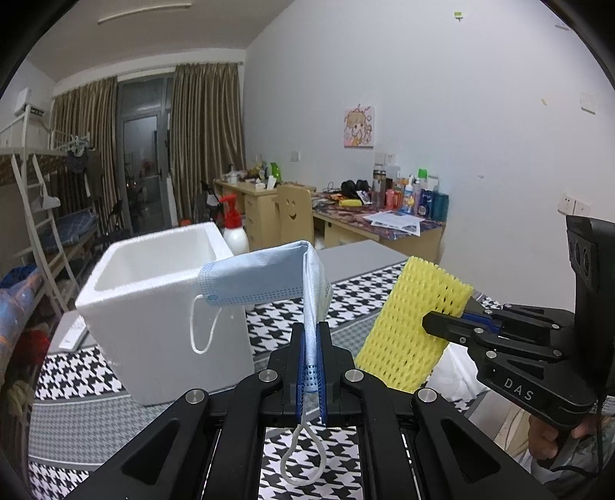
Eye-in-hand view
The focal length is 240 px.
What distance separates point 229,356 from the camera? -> About 23.4 centimeters.
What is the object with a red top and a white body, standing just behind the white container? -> A pump bottle
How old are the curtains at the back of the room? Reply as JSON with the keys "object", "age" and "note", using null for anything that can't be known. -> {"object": "curtains", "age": null, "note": "The photo doesn't show how old the curtains are."}
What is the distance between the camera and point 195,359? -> About 21.3 centimeters.
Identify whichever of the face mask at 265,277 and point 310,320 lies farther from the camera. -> The face mask at 265,277.
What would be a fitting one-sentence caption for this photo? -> Black grippers hold a light blue face mask and a yellow textured piece over a patterned table in a dorm-like room.
